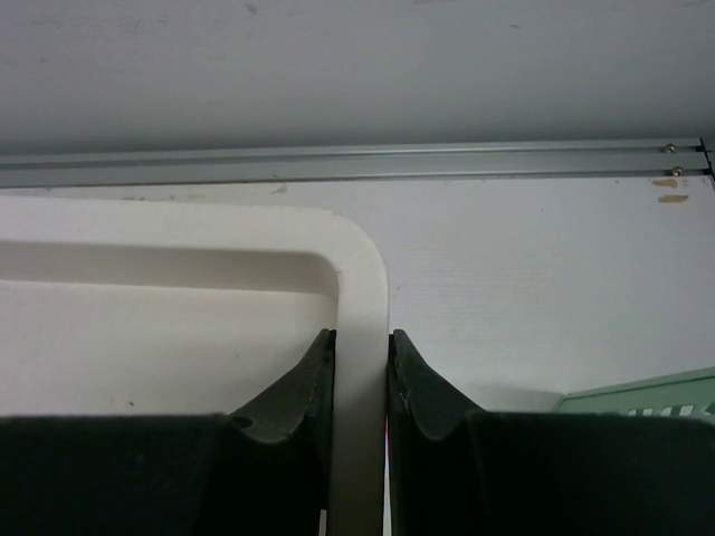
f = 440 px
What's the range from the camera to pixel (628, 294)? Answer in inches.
approx. 16 inches
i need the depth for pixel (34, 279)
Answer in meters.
approx. 0.15 meters
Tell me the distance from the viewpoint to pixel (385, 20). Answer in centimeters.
approx. 36 centimeters
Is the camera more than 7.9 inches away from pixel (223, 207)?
no
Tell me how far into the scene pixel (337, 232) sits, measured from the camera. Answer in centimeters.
approx. 14 centimeters
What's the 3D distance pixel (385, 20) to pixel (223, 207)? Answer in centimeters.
approx. 30 centimeters
